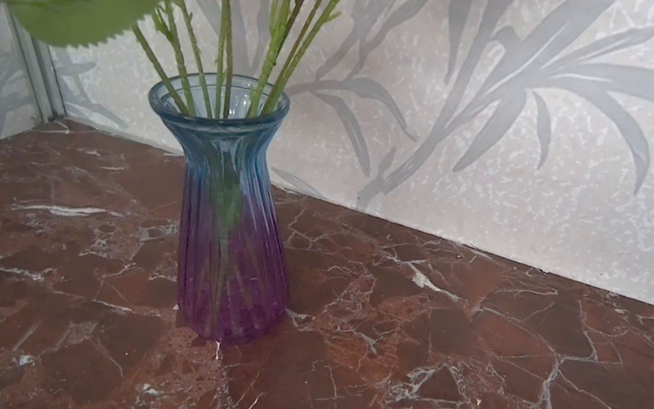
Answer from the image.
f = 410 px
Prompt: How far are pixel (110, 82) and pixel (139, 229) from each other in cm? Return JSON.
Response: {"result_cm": 33.9}

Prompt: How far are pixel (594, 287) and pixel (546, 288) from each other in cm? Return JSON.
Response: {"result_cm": 7.5}

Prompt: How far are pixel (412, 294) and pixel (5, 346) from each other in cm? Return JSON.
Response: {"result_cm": 39.2}

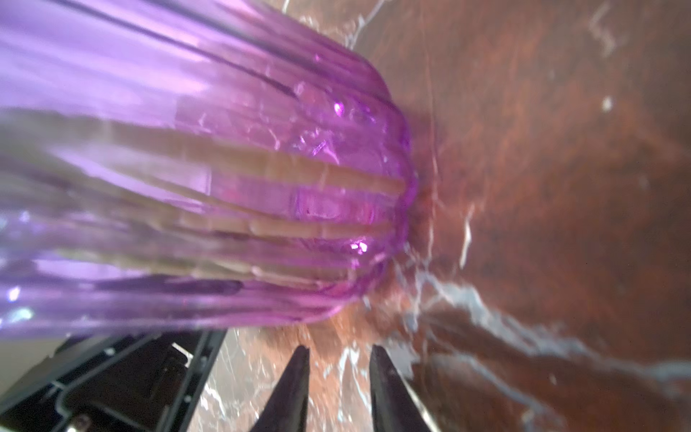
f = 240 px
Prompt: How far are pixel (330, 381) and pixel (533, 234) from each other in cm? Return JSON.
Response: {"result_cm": 10.8}

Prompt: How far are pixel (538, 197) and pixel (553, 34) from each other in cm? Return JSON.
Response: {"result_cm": 4.5}

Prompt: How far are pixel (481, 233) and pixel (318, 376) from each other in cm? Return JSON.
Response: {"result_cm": 10.6}

